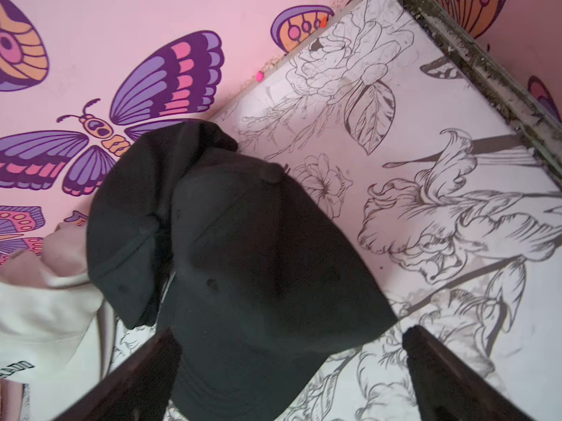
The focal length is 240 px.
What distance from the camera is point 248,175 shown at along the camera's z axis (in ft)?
0.526

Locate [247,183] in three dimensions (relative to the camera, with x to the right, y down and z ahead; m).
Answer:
(-0.022, -0.017, 0.156)

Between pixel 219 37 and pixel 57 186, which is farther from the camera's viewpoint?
pixel 57 186

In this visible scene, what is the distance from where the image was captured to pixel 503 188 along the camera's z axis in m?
0.154

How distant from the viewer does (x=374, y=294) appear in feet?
0.415

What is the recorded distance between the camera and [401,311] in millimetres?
169

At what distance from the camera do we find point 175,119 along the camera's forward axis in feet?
1.117

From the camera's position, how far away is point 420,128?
18.8 centimetres

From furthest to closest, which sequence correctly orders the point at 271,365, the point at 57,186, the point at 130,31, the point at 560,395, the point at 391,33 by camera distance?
the point at 57,186 > the point at 130,31 > the point at 391,33 > the point at 271,365 > the point at 560,395

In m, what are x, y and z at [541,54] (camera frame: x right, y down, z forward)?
(0.191, -0.107, 0.164)

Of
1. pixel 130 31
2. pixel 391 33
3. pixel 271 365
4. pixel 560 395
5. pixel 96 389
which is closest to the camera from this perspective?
pixel 96 389

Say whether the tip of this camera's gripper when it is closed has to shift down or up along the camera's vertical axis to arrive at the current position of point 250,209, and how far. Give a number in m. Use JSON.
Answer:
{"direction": "up", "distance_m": 0.050}

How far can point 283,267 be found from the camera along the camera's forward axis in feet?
0.437

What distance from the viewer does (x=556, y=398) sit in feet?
0.409

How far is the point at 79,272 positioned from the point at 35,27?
229mm

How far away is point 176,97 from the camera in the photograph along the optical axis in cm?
31.5

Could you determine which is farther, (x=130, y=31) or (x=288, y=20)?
(x=288, y=20)

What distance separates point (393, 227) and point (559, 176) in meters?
0.103

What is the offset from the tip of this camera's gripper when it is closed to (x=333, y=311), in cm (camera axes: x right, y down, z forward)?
(2.4, 0.1, 3.0)

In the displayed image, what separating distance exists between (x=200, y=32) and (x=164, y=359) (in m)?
0.294

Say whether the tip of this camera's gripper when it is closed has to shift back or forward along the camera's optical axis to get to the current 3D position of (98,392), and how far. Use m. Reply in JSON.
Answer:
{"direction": "back", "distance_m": 0.029}

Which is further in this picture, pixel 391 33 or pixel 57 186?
pixel 57 186

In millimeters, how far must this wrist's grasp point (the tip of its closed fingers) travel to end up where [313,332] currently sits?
35

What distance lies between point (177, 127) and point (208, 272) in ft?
0.508

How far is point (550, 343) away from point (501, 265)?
43 millimetres

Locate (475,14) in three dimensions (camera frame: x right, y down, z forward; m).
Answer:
(0.172, -0.162, 0.200)

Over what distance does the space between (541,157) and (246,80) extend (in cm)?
30.7
